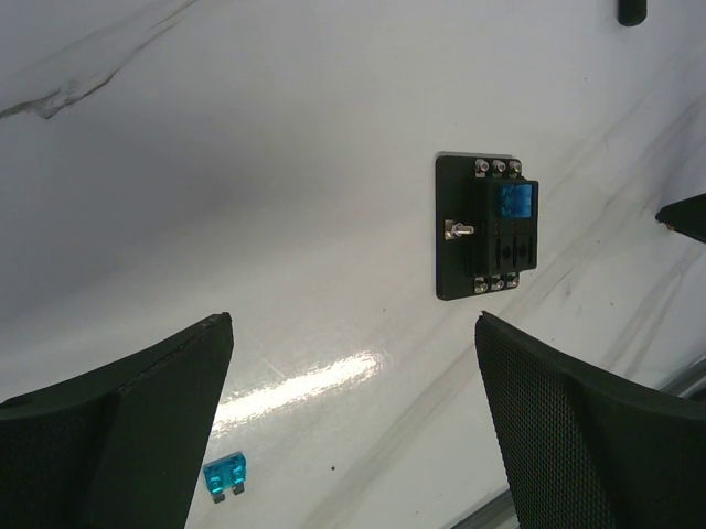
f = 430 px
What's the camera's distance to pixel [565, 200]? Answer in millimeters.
Close to 318 mm.
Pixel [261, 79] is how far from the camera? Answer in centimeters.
Maybe 19.3 cm.
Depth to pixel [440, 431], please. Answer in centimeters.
That's 27.6 cm.
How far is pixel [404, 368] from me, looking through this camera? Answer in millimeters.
That's 254 mm.
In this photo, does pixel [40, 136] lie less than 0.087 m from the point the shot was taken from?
No
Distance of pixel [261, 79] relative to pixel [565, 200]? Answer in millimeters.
The distance is about 237 mm.
